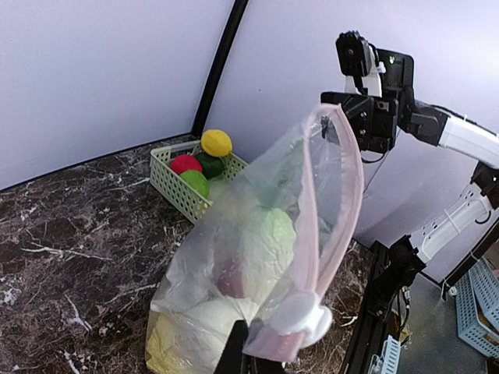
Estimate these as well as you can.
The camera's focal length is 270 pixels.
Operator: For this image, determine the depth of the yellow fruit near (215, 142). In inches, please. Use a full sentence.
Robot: The range from the camera to the yellow fruit near (215, 142) is 25in.
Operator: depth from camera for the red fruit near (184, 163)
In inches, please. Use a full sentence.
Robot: From where the picture was taken, the red fruit near (184, 163) is about 24in away.
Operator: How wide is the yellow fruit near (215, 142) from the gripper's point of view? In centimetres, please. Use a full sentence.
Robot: The estimated width of the yellow fruit near (215, 142) is 8cm.
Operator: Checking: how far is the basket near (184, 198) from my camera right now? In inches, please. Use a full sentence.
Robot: The basket near (184, 198) sits 21in from the camera.
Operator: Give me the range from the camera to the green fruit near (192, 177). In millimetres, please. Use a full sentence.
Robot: Along the camera's viewing axis, the green fruit near (192, 177) is 558mm out.
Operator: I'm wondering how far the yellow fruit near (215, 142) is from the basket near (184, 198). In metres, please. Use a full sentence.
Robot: The basket near (184, 198) and the yellow fruit near (215, 142) are 0.18m apart.
